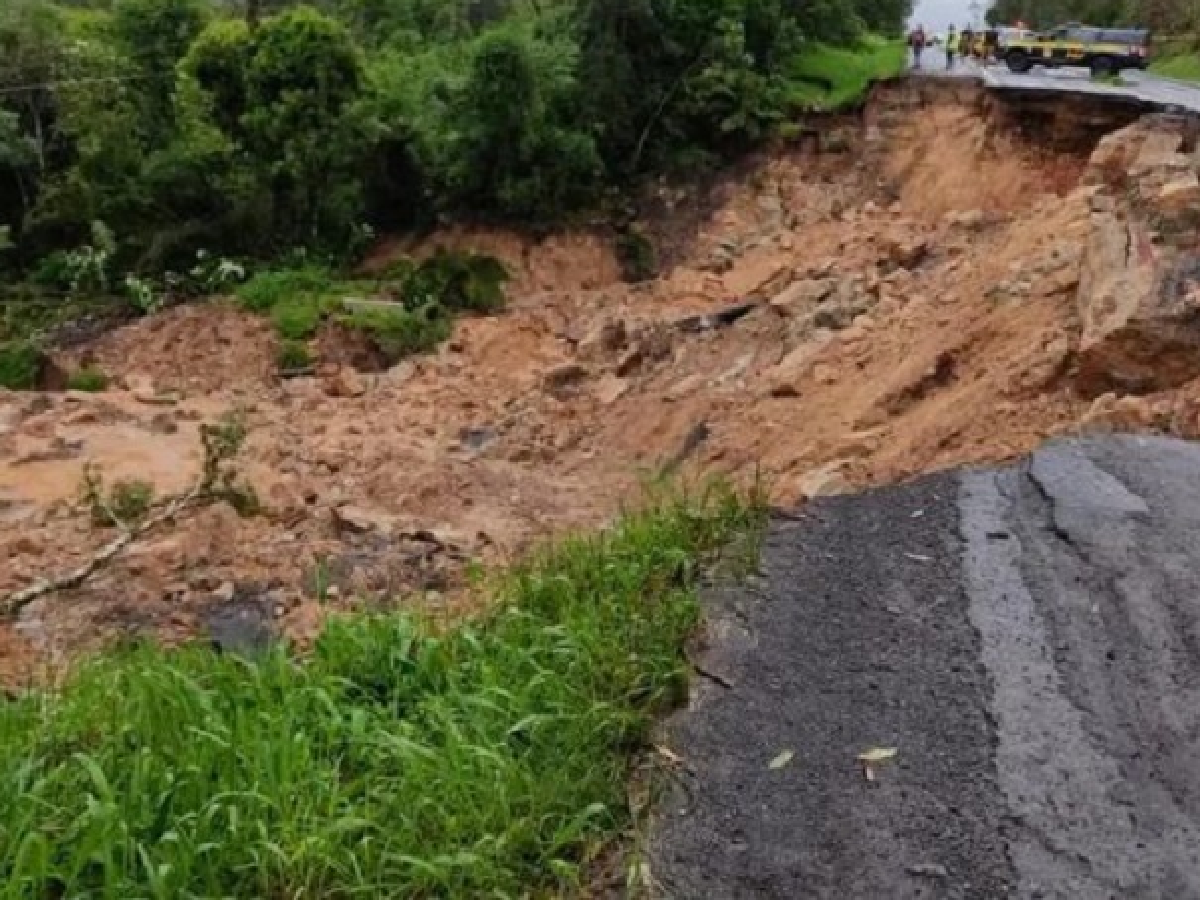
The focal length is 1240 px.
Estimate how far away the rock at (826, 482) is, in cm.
818.8
